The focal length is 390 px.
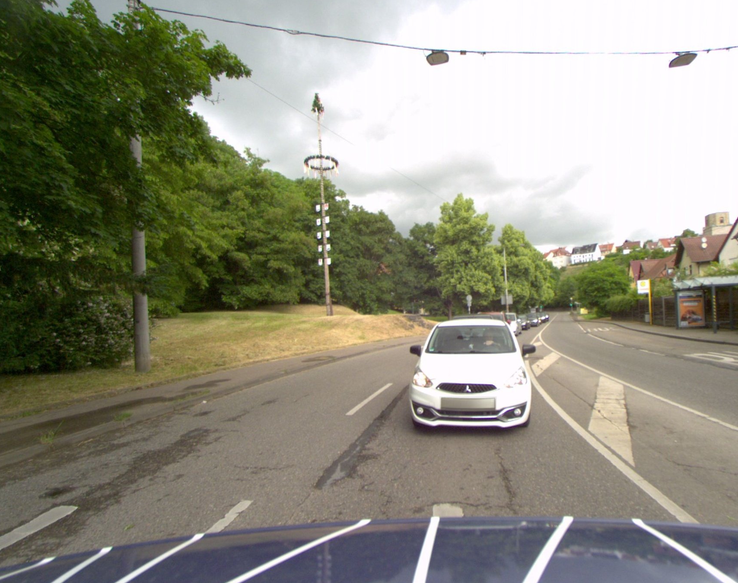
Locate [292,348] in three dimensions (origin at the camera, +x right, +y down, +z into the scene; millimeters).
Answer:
(-3098, 2471, 17620)

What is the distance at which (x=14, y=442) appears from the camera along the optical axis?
6428 mm

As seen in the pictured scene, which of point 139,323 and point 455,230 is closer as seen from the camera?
point 139,323

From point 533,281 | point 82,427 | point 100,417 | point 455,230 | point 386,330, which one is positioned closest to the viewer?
point 82,427

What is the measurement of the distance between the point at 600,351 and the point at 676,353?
2.65 metres

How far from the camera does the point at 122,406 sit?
28.1ft

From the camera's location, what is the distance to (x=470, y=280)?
42894mm

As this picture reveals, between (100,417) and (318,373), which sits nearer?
(100,417)

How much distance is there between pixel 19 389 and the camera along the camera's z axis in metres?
9.98

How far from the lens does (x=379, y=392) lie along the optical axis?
28.8 feet

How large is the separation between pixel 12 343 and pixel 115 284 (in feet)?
6.39

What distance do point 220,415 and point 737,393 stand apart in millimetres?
9711

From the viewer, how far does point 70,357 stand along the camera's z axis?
11.0m

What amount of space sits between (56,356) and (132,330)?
1.75 m

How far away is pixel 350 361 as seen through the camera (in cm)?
1491

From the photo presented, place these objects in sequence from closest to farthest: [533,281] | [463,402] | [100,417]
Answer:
[463,402]
[100,417]
[533,281]

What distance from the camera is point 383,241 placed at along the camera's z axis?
2486 inches

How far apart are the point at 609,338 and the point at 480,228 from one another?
26.7 metres

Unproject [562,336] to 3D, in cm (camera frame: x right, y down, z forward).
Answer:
(1257, 284, 2348)

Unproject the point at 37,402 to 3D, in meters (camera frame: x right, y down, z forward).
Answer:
(-6.36, 2.22, 8.85)

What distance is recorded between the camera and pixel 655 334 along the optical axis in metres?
19.4

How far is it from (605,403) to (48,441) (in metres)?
8.70

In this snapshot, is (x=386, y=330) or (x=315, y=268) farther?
(x=315, y=268)
